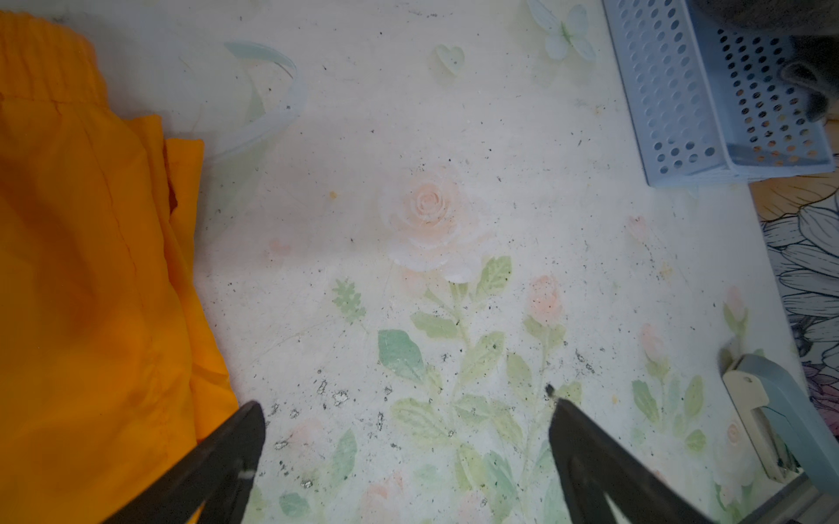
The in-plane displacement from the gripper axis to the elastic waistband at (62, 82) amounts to 19 cm to the left and 9 cm up.
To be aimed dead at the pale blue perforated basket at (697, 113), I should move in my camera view up.
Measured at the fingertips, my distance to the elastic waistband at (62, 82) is 25 cm.
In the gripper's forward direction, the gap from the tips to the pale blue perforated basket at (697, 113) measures 29 cm.
